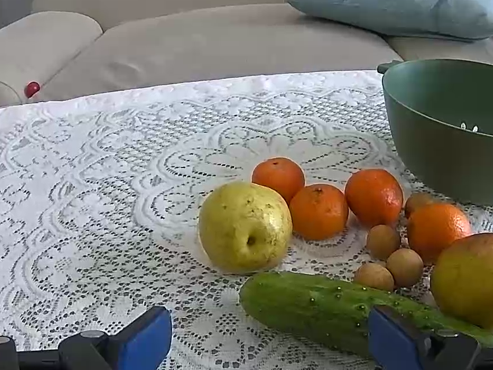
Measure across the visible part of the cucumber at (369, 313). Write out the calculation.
Actual size ≈ 3.8 cm
Edge pixels: (358, 354), (376, 289)
Size in pixels = √((376 - 358)² + (354 - 289)²) = 67 px
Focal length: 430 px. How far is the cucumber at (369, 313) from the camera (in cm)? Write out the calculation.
Depth = focal length × actual size / size in pixels = 430 × 3.8 / 67 = 24.4 cm
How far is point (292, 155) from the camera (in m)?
0.432
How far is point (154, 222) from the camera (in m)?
0.355
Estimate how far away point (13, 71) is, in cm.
76.5
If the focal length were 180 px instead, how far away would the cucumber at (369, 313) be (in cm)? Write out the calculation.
Depth = focal length × actual size / size in pixels = 180 × 3.8 / 67 = 10.2 cm
